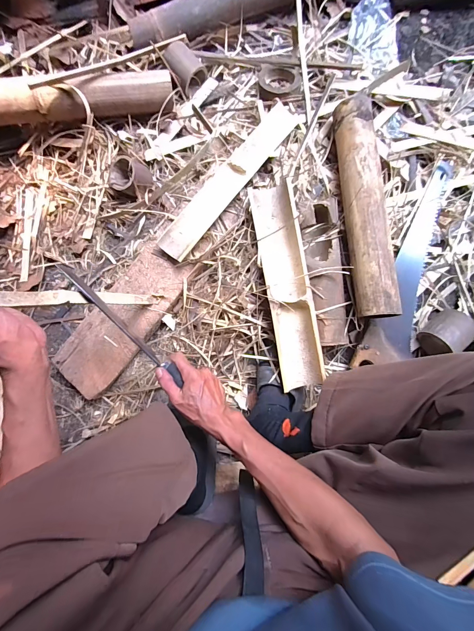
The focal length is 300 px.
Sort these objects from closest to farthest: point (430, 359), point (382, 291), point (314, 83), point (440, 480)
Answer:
point (440, 480), point (430, 359), point (382, 291), point (314, 83)

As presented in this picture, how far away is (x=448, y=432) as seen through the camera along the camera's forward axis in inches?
12.79

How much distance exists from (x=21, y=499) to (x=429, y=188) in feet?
2.566

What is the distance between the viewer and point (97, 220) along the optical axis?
2.224ft

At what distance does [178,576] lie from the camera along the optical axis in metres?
0.289

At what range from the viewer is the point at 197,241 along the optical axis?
1.971 feet

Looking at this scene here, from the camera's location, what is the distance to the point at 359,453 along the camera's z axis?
1.434 feet

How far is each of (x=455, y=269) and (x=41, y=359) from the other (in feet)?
2.464

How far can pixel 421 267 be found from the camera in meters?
0.626

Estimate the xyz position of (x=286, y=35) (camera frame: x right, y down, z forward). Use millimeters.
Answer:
(114, -644, 699)

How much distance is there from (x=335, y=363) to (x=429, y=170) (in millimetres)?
453

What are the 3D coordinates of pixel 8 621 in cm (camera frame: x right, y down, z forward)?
(-10.6, 14.2, 14.1)

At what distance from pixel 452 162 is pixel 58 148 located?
0.854 metres

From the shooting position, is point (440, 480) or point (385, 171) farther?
point (385, 171)

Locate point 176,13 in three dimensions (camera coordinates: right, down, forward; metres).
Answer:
(-0.130, -0.653, 0.657)

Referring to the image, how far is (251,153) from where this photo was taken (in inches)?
24.16

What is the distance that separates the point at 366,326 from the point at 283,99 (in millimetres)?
521

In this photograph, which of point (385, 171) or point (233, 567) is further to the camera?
point (385, 171)

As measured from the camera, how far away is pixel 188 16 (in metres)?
0.663

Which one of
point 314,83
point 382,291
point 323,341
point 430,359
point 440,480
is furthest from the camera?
point 314,83

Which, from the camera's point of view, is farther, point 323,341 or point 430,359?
point 323,341

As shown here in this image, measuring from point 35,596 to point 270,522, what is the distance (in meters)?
0.314

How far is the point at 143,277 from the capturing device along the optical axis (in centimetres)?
62.9
